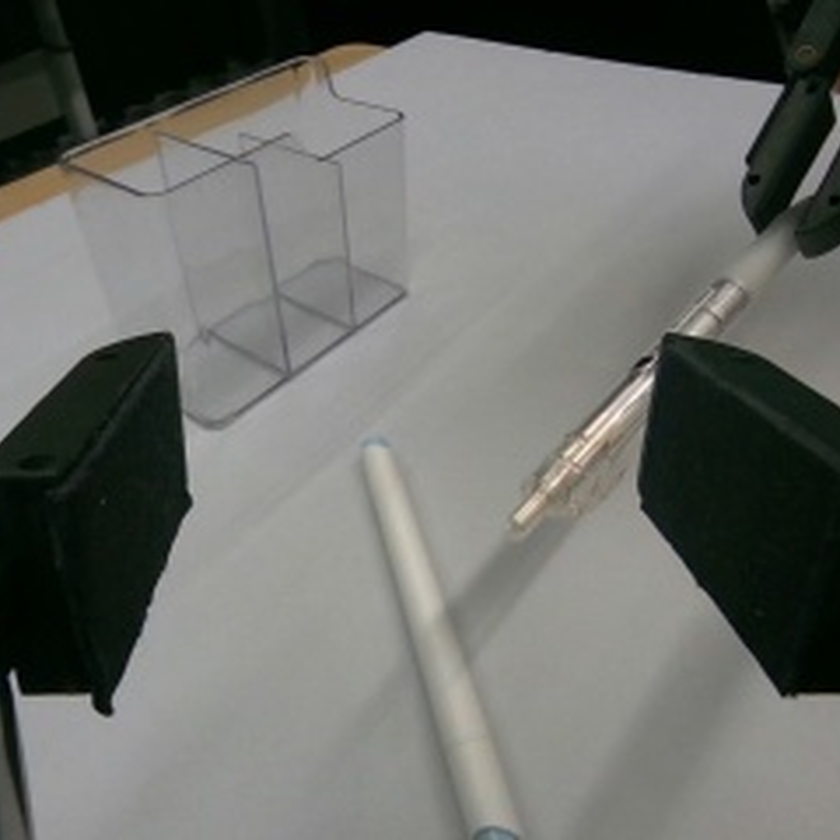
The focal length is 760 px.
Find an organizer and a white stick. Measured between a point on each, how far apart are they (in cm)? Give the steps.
Organizer: at (239, 201), depth ≈ 26.4 cm
White stick: at (460, 722), depth ≈ 19.6 cm
Gap in the image plane ≈ 16.9 cm
Depth gap = 26.4 - 19.6 = 6.8 cm
Distance = √(gap in the image plane² + depth gap²) = √(16.9² + 6.8²) = 18.2 cm
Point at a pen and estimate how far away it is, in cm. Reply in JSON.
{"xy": [579, 474], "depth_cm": 16.4}
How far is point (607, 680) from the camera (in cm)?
21.2
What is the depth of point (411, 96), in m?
0.573
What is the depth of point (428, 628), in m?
0.218
